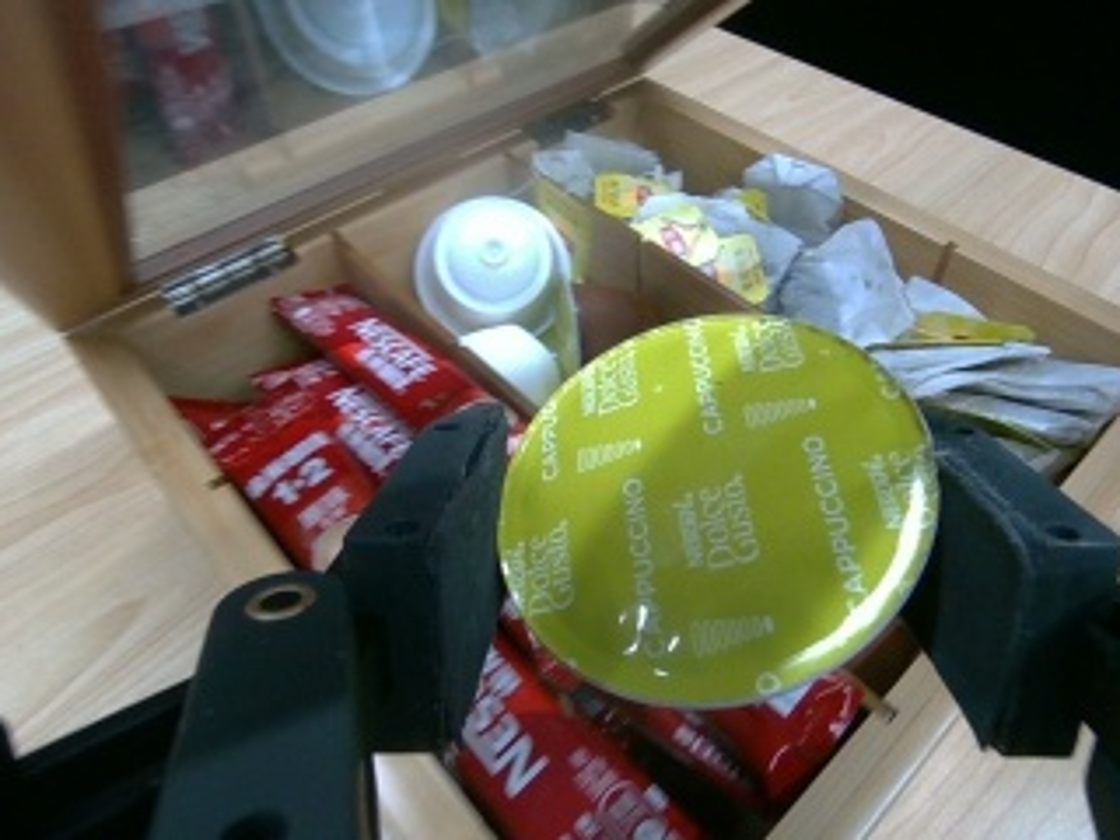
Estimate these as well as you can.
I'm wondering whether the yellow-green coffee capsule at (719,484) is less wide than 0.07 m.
Yes
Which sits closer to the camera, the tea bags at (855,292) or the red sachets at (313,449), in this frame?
The red sachets
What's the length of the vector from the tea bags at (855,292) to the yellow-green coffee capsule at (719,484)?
About 7.0 in
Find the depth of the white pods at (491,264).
About 9.3 in
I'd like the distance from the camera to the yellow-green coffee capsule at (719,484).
About 3.1 in
